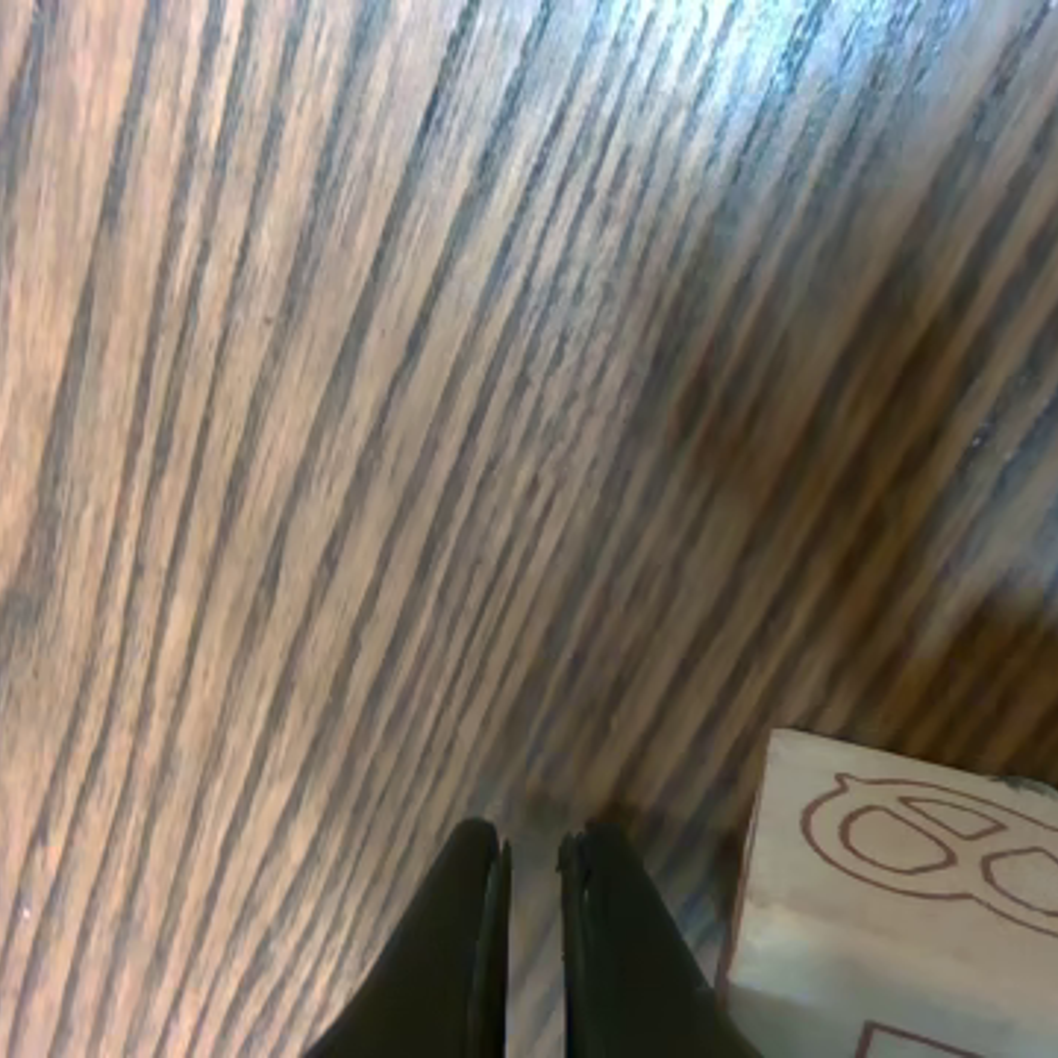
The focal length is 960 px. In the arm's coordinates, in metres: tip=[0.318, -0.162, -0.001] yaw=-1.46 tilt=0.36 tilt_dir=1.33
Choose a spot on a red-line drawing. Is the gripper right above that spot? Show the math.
Red-line drawing: at (974, 839)
Spot straight below the gripper: (544, 825)
Error right in the picture ≈ 0.039 m
Error up in the picture ≈ 0.018 m
Picture right, in the arm's axes = (cos(yaw), sin(yaw)) = (cos(-1.46), sin(-1.46)) = (0.111, -0.994)
Picture up, in the arm's axes = (-sin(yaw), cos(yaw)) = (0.994, 0.111)
Move = error right × picture right + error up × picture up = 0.039 × (0.111, -0.994) + 0.018 × (0.994, 0.111) = (0.022, -0.037) m
New position = tip + move = (0.318, -0.162) + (0.022, -0.037) = (0.340, -0.199) m
Length of the move = √(0.022² + (-0.037)²) = 0.043 m
Lined up (within 0.02 m)? 0.043 ≥ 0.02, so no
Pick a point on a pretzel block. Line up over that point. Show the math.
Pretzel block: at (959, 927)
Spot straight below the gripper: (544, 825)
Error right in the picture ≈ 0.037 m
Error up in the picture ≈ 0.018 m (measured in the arm's xy plane; from this camera angle, the point appears below the landing spot)
Picture right, in the arm's axes = (cos(yaw), sin(yaw)) = (cos(-1.46), sin(-1.46)) = (0.111, -0.994)
Picture up, in the arm's axes = (-sin(yaw), cos(yaw)) = (0.994, 0.111)
Move = error right × picture right + error up × picture up = 0.037 × (0.111, -0.994) + 0.018 × (0.994, 0.111) = (0.022, -0.035) m
New position = tip + move = (0.318, -0.162) + (0.022, -0.035) = (0.340, -0.197) m
Length of the move = √(0.022² + (-0.035)²) = 0.041 m
Already lined up (within 0.02 m)? 0.041 ≥ 0.02, so no
